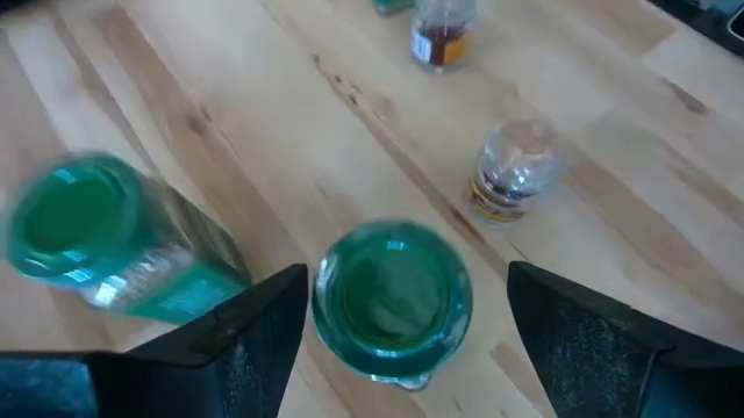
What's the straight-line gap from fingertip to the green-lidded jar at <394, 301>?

1.0 centimeters.

